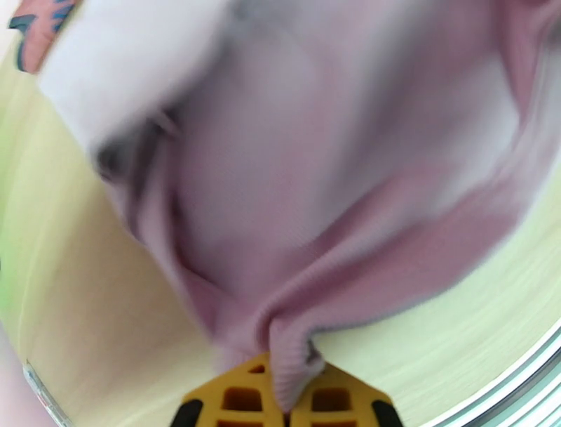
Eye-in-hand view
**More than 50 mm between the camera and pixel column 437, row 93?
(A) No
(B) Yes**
B

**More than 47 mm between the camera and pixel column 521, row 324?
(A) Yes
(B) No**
A

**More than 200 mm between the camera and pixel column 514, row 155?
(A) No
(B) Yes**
A

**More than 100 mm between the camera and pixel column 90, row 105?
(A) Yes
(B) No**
A

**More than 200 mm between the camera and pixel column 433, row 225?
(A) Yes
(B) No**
B

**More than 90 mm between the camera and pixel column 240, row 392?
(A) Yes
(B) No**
B

